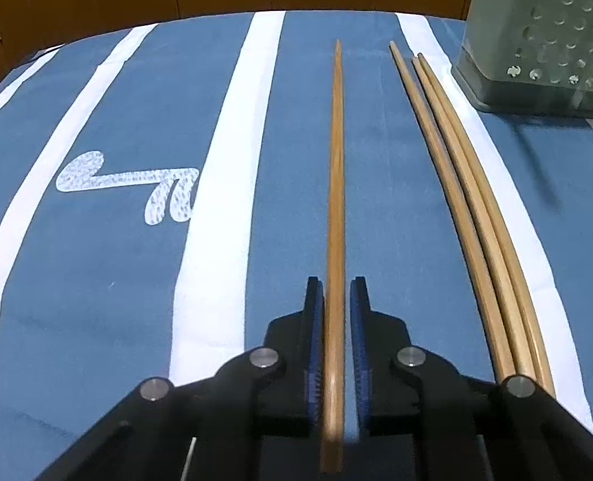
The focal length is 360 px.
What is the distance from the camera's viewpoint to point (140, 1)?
1090 mm

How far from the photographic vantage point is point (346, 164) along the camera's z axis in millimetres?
171

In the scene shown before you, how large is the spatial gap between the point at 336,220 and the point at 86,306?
0.12m

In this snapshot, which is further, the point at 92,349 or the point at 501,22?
the point at 501,22

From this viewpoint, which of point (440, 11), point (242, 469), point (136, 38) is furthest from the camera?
point (440, 11)

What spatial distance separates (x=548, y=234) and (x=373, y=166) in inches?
3.73

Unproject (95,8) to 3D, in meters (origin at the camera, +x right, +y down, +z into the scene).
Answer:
(-0.896, -0.937, 1.088)

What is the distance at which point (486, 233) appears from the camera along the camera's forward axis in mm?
138

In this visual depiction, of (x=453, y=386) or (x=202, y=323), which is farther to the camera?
(x=202, y=323)

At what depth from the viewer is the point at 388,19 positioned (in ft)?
0.88

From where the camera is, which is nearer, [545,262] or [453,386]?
[453,386]

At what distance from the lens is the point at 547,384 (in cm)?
10.1

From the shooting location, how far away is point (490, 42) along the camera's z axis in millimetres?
162

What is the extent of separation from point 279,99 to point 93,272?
144 mm

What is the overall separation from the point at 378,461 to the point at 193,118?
0.20m

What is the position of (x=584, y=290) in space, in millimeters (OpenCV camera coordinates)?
(129, 27, 122)

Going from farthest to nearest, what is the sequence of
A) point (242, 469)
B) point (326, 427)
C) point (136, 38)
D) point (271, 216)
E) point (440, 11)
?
point (440, 11), point (136, 38), point (271, 216), point (326, 427), point (242, 469)

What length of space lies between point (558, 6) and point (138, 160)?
253 millimetres

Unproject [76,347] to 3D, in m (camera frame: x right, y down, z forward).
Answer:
(-0.093, 0.047, 0.123)

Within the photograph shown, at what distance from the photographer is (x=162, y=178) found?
0.17 m

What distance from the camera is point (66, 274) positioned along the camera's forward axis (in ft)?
0.47

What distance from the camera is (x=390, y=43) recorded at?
237 mm
